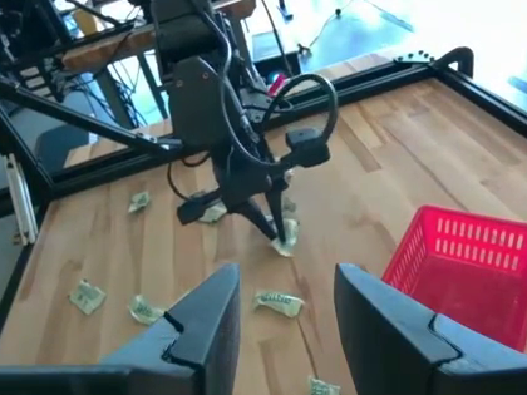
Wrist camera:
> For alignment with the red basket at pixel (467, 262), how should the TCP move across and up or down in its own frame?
20.1 cm to the right; 13.4 cm down.
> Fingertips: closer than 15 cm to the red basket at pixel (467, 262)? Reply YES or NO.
NO.
